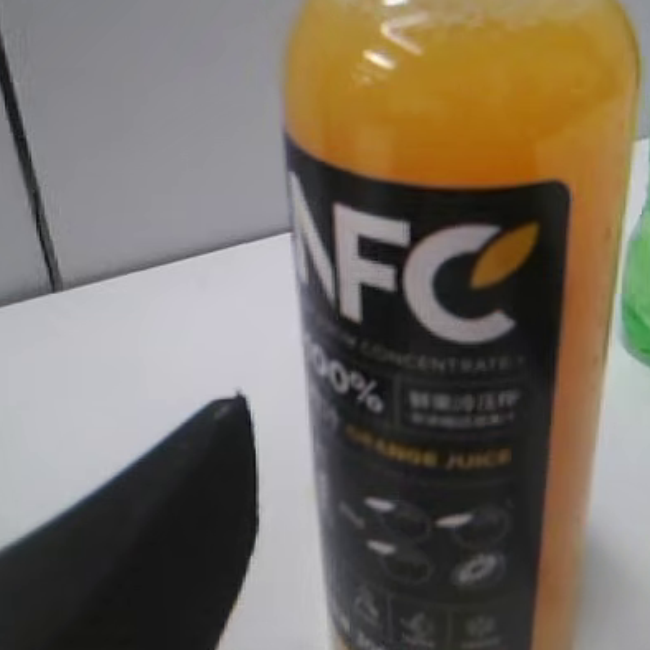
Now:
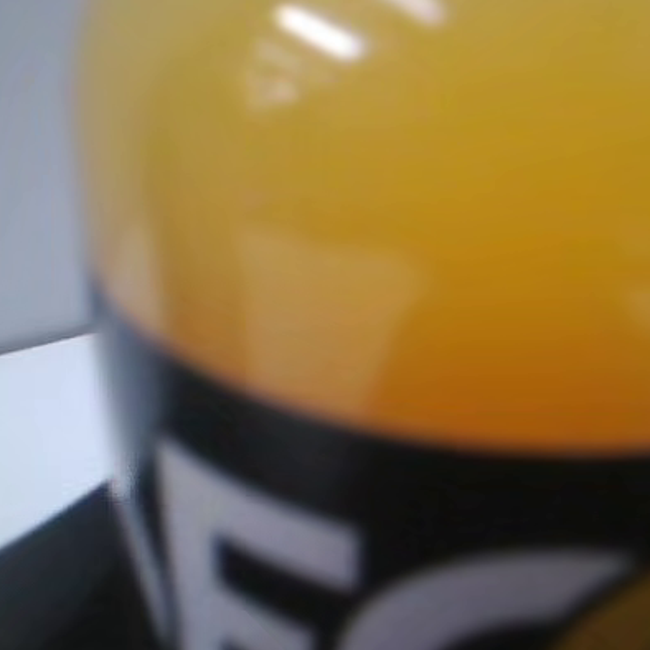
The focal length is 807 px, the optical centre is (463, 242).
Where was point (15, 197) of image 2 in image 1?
[96, 161]
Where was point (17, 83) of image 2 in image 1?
[95, 73]
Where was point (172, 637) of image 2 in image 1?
on the gripper
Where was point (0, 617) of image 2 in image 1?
on the gripper
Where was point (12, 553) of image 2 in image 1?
on the gripper
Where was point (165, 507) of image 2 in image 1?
on the gripper
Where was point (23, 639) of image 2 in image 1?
on the gripper
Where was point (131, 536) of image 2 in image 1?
on the gripper
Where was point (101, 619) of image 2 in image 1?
on the gripper
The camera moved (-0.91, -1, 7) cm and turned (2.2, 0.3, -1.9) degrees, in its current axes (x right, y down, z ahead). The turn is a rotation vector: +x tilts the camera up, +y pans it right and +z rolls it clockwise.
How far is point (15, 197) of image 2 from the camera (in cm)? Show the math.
In image 1: (96, 161)
Lens distortion: small
Without the rotation = (96, 161) rotated by (-2.2, -0.3, 1.9) degrees = (95, 180)
Parallax in x = 95 - 15 = 80 px
Pixels from centre = 95 - 463 = -368 px
Depth = (focal length * move right - pixels from centre * move ahead) / parallax = (807 * (-0.91) - (-368) * 7) / 80 = (-734.37 - (-2576)) / 80 = 1841.63 / 80 = 23.0 cm
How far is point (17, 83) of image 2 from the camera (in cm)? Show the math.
In image 1: (95, 73)
Lens distortion: small
Without the rotation = (95, 73) rotated by (-2.2, -0.3, 1.9) degrees = (98, 93)
Parallax in x = 98 - 17 = 81 px
Pixels from centre = 98 - 463 = -365 px
Depth = (focal length * move right - pixels from centre * move ahead) / parallax = (807 * (-0.91) - (-365) * 7) / 81 = (-734.37 - (-2555)) / 81 = 1820.63 / 81 = 22.5 cm
